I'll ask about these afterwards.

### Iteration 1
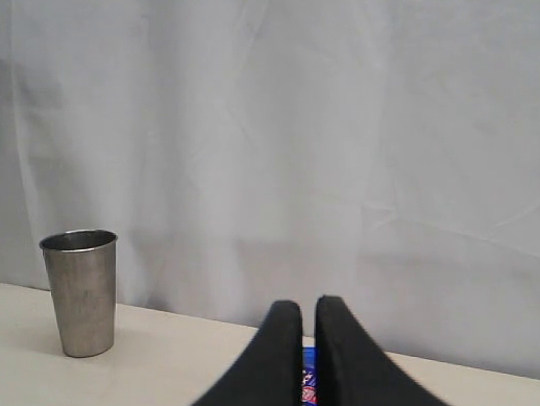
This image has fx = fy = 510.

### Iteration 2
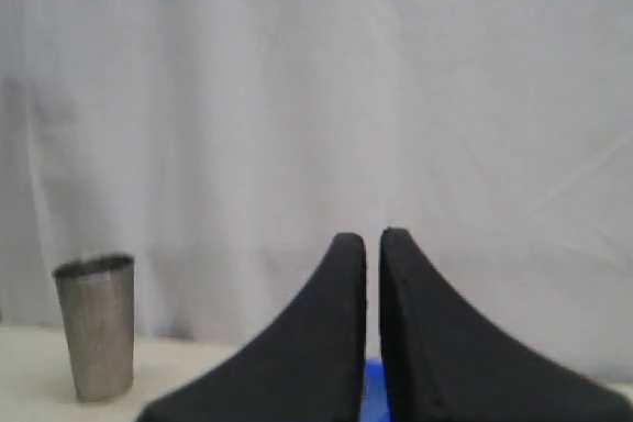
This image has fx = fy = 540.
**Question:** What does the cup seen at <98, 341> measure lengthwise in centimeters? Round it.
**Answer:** About 17 centimeters, I think.

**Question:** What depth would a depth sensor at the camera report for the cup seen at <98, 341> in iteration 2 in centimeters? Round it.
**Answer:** It's roughly 65 centimeters from the lens.

